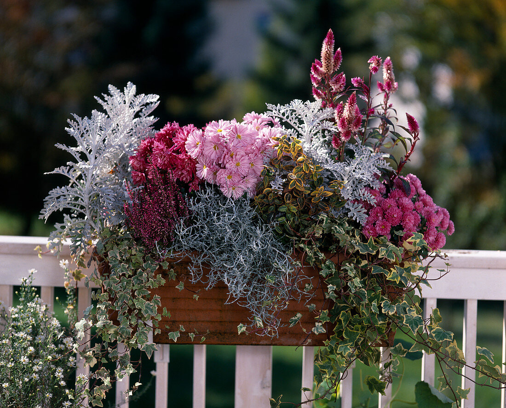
**Between the terracotta planter box at (229,314) and the silver dusty miller foliage at (99,166), what's the distance?**
42 centimetres

**Tell me the distance from the viewpoint to the railing baluster at (428,357).**
144 centimetres

**Tell me the distance from the viewpoint to the silver dusty miller foliage at (99,166).**
135 centimetres

**At what distance from the camera does the celosia flower spike at (328,53) appear?**
126 centimetres

**Depth to the terracotta planter box at (229,314), please.**
131 centimetres

**Quick one: depth of the spot at pixel (406,224)?**
128 centimetres

**Guess how far the spot at pixel (265,158) is from the lens.**
129 centimetres

